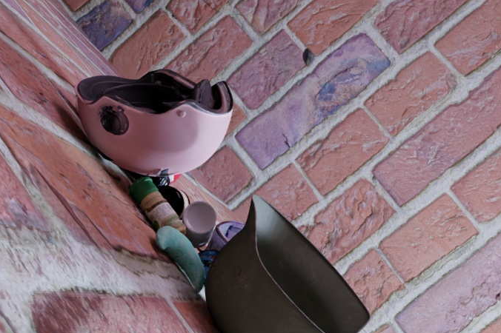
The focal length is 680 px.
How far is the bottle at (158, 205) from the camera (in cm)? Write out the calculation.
Opposite edges: (140, 177), (183, 233)
Actual size ≈ 10.9 cm
Size in the image = √((183 − 140)² + (233 − 177)²) = 71 px
Distance from the camera = focal length × actual size / size in the image = 680 × 10.9 / 71 = 104.4 cm
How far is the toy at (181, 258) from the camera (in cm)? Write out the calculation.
Opposite edges: (158, 228), (204, 282)
Actual size ≈ 10.0 cm
Size in the image = √((204 − 158)² + (282 − 228)²) = 71 px
Distance from the camera = focal length × actual size / size in the image = 680 × 10.0 / 71 = 95.8 cm
